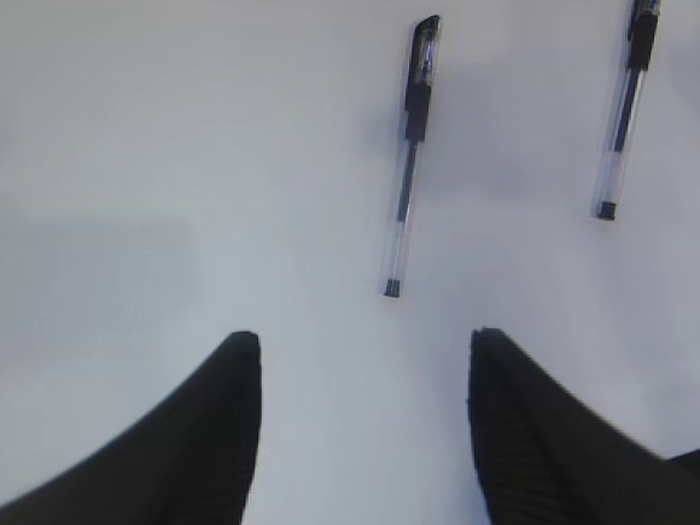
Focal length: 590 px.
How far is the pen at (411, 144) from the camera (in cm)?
31.5
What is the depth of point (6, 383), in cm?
30.1
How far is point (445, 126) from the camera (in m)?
0.319
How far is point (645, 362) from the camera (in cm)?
30.8
